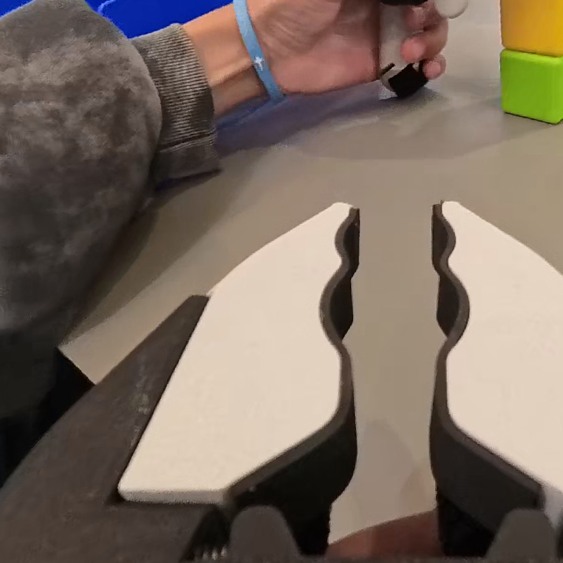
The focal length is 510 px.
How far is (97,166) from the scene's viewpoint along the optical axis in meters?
0.282

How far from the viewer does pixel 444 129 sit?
313 mm

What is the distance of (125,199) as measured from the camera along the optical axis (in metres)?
0.297

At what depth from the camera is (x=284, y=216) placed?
299 millimetres

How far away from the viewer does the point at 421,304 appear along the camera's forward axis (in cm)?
21.8

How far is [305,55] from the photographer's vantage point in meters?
0.334

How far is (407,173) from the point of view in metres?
0.290

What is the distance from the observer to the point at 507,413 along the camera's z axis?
0.068 meters

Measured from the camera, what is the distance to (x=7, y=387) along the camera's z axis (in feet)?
1.021
